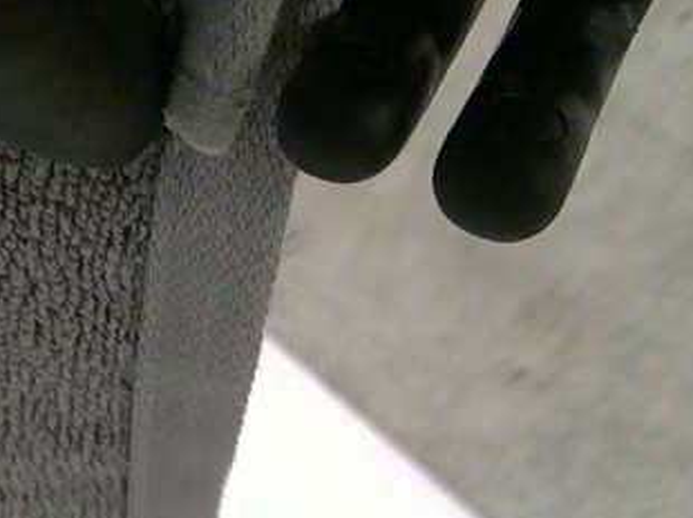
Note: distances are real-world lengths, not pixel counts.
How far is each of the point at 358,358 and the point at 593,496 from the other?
0.647ft

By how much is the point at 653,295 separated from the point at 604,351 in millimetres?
52

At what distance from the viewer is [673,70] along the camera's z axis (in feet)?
2.022

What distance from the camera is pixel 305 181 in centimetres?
70.3

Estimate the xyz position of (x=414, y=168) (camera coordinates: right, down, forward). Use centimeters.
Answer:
(4.9, -6.8, 67.3)

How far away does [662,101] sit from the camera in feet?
2.038

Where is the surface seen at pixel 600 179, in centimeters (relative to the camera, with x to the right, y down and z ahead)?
(17.4, -5.6, 64.1)

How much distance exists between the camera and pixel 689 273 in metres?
0.634

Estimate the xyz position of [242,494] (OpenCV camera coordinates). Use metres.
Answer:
(-0.062, 0.139, 0.518)

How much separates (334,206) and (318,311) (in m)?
0.086

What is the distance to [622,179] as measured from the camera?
25.05 inches

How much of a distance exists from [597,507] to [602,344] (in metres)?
0.122

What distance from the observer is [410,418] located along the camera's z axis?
0.704m

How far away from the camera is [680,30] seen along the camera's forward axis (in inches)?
24.06

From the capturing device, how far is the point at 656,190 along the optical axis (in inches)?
24.86

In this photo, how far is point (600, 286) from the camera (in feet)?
2.137

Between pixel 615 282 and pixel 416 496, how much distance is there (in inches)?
8.20
